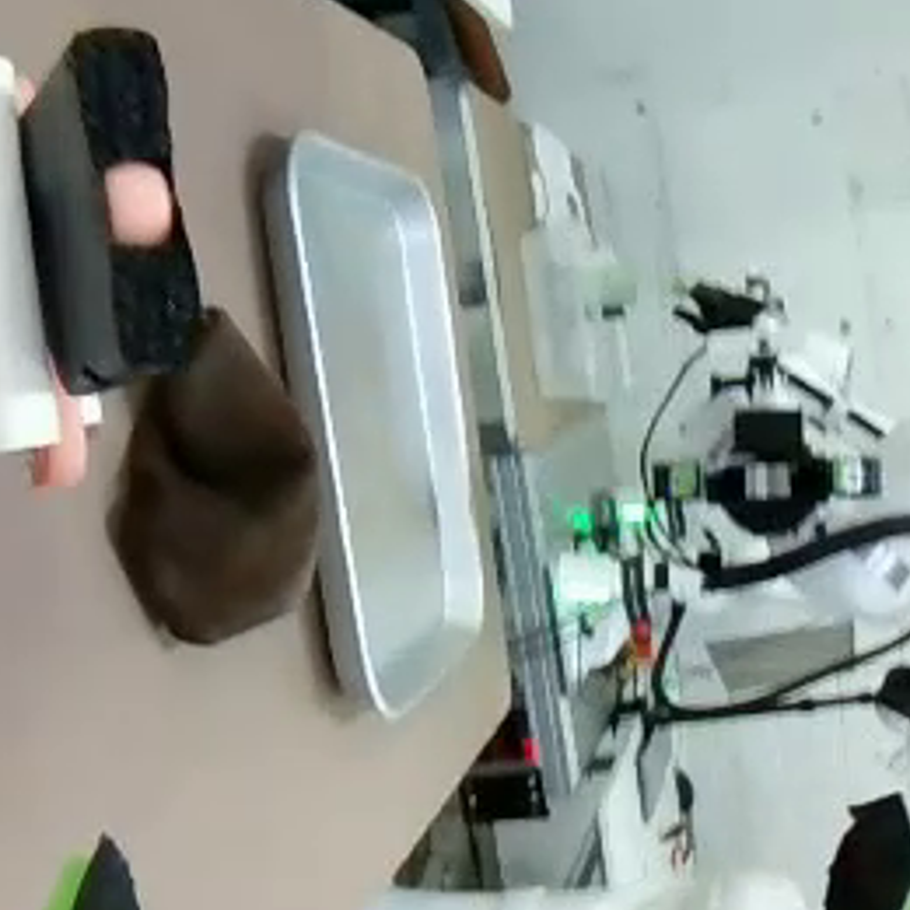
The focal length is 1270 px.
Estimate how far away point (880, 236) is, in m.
3.286
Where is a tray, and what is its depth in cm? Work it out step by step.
Position in the image: (358, 257)
Endpoints: (340, 146), (423, 693)
Size in pixels = √((423 − 340)² + (693 − 146)²) = 553 px
Physical size ≈ 36.0 cm
Depth = focal length × physical size ÷ size in pixels = 1270 × 36.0 ÷ 553 = 82.7 cm
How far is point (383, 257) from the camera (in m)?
0.912
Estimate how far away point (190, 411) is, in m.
0.570
